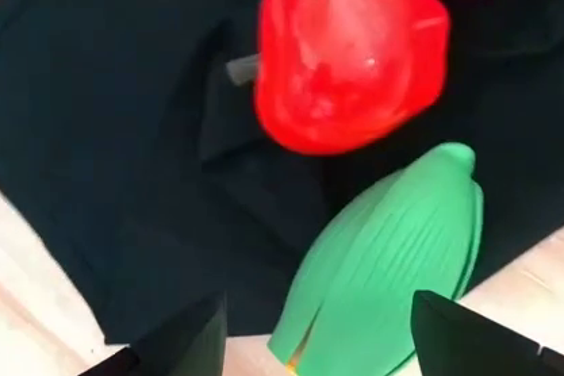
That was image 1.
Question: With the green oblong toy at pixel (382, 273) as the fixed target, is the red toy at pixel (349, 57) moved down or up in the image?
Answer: Down

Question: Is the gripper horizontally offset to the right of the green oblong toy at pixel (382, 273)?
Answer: No

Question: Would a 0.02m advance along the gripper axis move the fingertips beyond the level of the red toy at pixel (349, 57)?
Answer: No

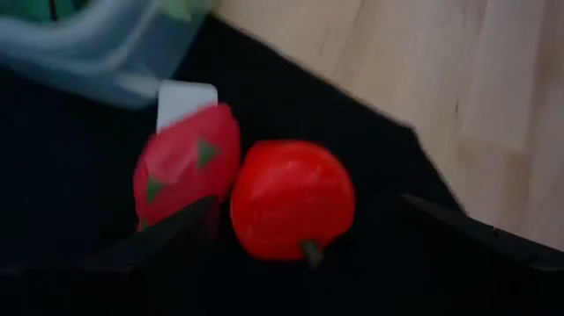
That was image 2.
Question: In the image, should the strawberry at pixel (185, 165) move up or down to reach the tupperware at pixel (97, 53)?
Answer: Up

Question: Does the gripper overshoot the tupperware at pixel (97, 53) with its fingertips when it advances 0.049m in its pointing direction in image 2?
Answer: Yes

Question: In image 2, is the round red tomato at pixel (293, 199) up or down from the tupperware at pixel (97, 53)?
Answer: Down

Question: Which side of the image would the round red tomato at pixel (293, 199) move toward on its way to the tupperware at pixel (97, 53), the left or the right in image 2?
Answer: Left

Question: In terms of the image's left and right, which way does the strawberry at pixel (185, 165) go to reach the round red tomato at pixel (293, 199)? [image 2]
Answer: Right

